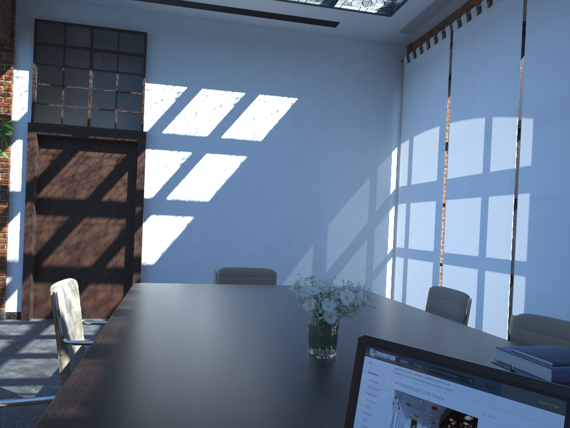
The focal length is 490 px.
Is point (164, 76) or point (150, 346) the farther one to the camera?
point (164, 76)

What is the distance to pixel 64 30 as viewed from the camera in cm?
612

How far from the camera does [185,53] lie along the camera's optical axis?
21.3 ft

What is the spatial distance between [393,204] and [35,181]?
15.7ft

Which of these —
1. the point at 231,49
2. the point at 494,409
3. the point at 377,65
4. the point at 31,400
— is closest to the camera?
the point at 494,409

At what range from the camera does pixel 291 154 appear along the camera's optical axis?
6842 millimetres

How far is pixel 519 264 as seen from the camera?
15.0 feet

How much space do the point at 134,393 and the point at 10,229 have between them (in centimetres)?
561

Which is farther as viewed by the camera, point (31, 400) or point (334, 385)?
point (31, 400)

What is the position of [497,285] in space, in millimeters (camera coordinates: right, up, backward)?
(2091, -509, -4844)

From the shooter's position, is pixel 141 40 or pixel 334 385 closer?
pixel 334 385

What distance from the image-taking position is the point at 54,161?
20.5 feet

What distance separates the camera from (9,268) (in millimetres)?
6098

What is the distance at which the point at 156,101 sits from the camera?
6.44 metres

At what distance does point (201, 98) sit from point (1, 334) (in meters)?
3.69

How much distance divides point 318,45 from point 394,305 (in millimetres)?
4829

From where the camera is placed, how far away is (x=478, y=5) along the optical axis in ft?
17.5

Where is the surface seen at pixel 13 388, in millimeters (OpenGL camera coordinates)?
(-2026, -1152, -3683)

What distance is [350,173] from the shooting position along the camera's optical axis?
23.1 ft

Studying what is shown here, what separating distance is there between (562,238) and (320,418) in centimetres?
360

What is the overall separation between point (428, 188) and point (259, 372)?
5135mm

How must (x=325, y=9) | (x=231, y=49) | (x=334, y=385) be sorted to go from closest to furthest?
(x=334, y=385), (x=325, y=9), (x=231, y=49)

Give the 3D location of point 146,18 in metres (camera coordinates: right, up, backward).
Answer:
(-1.80, 2.78, -6.38)
